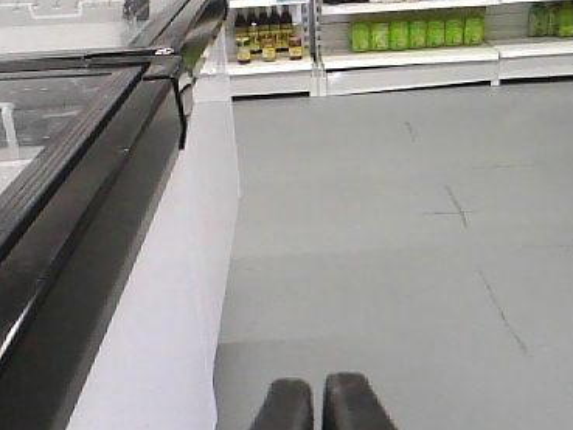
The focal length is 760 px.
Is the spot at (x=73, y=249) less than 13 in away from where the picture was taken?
no
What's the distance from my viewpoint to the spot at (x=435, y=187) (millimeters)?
roughly 2751 mm
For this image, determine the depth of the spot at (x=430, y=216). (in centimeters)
roughly 250.7 cm
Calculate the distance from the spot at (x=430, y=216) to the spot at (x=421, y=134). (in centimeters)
roughly 89.0 cm
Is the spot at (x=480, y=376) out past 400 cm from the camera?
no
